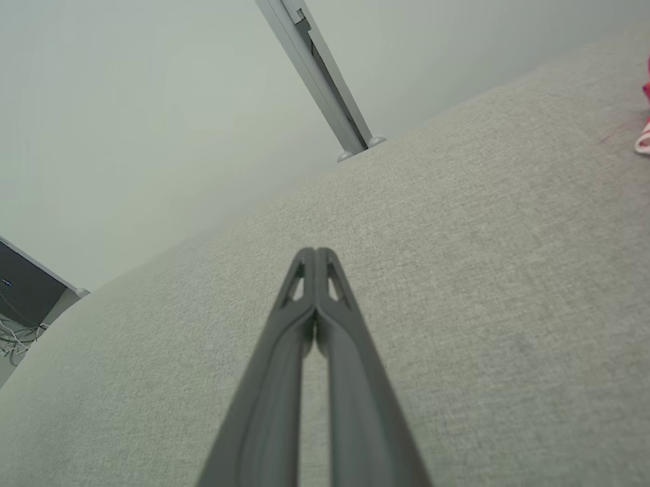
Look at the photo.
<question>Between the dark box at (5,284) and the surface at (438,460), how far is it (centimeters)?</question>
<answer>around 210.6cm</answer>
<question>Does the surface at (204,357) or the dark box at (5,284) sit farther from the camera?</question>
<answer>the dark box at (5,284)</answer>
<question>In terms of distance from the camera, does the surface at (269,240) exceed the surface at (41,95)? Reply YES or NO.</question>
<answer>NO</answer>
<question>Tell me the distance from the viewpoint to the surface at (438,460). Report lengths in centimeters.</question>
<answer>around 13.2cm</answer>
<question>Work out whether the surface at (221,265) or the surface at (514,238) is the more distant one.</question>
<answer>the surface at (221,265)</answer>
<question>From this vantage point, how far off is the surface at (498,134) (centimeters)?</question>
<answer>around 25.9cm</answer>
